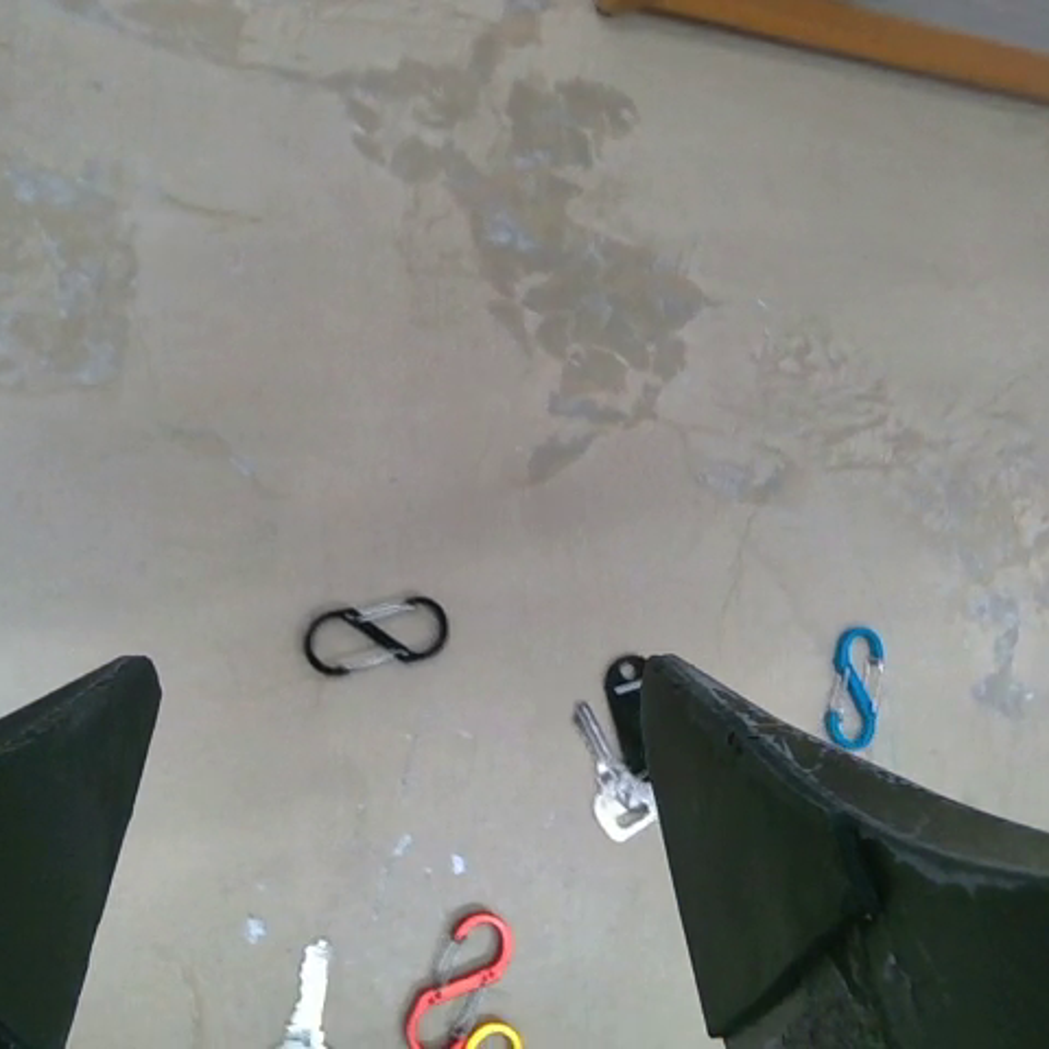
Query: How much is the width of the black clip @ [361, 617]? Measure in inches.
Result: 0.8
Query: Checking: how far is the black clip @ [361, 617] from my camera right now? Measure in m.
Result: 0.295
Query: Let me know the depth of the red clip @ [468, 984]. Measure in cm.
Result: 29.1
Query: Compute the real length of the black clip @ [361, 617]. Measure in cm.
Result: 5.2
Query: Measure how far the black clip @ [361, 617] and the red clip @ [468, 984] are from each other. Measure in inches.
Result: 5.2
